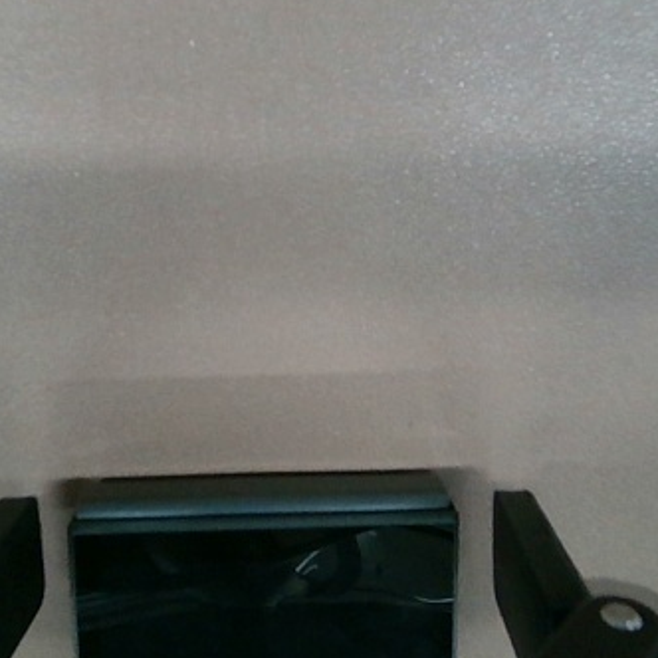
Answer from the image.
The black phone at column 264, row 583: nearer than 6 cm to the end effector's fingertips? Return JSON.
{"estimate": true}
